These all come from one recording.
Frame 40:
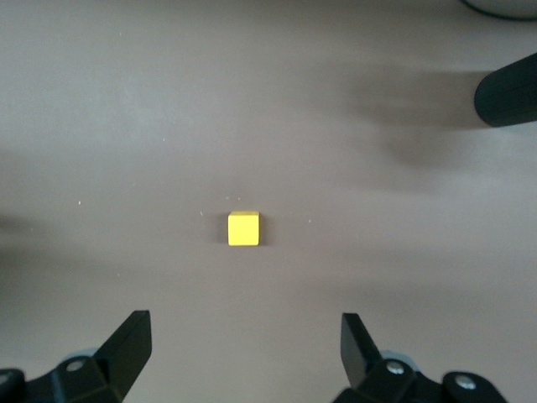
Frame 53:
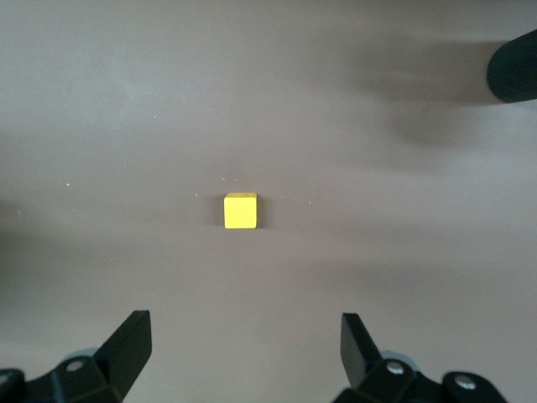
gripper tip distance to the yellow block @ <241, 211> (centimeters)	34.9
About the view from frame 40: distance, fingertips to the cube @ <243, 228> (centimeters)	37.1
